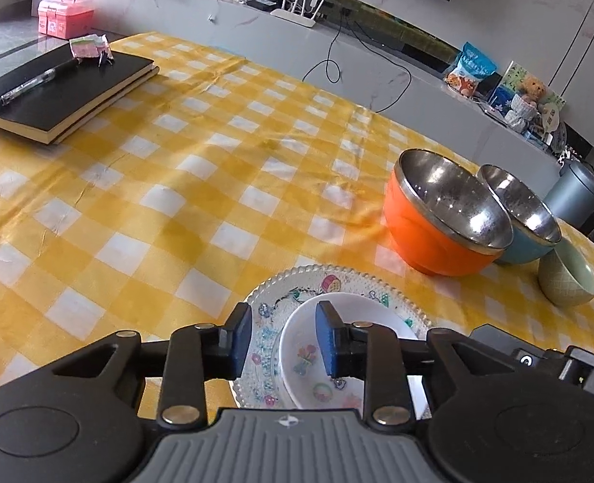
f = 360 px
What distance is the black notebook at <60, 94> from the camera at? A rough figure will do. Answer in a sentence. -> That's 11 inches.
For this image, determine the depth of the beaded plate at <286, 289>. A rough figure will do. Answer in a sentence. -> I'd estimate 9 inches.
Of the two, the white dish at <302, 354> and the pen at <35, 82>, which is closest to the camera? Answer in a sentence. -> The white dish is nearer.
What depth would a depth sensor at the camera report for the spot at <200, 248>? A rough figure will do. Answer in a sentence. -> The depth is 9 inches.
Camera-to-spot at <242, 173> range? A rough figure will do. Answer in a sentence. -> I'd estimate 12 inches.
